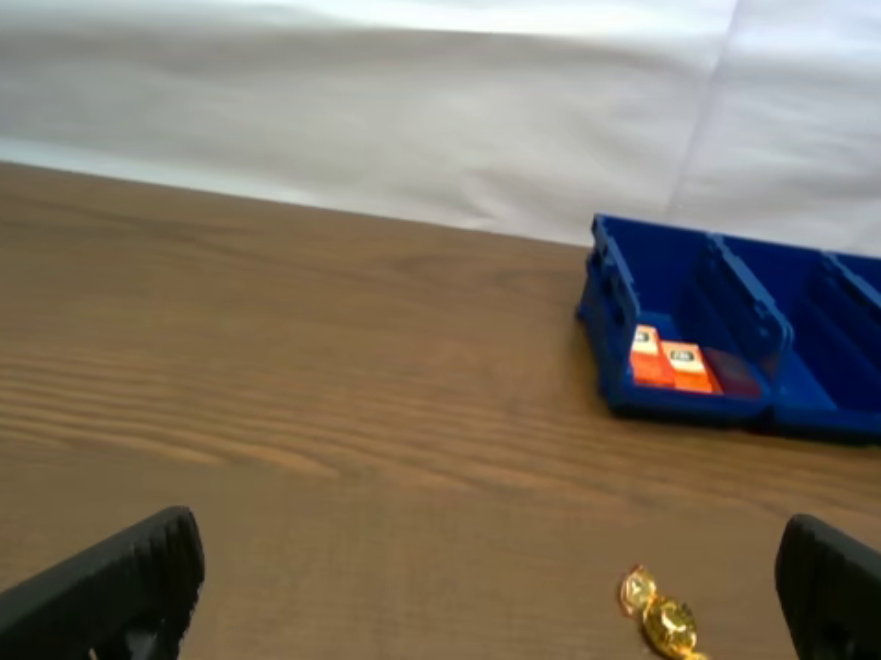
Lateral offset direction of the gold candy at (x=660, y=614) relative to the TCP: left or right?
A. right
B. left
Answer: A
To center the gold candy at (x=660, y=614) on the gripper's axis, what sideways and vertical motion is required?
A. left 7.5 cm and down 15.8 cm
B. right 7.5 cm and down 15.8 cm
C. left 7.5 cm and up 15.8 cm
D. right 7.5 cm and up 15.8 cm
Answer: B
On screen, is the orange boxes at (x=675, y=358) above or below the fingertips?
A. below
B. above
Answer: B
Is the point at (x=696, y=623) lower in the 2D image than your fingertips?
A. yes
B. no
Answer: A
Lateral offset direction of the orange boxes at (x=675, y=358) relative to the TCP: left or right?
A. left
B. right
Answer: B
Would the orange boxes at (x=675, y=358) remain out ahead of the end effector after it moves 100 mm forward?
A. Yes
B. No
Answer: A
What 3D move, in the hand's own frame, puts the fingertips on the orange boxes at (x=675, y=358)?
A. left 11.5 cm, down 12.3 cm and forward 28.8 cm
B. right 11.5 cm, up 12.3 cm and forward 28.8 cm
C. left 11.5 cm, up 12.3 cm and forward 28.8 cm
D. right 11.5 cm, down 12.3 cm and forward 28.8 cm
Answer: D
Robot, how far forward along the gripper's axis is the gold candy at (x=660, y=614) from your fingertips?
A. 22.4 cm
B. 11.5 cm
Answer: B
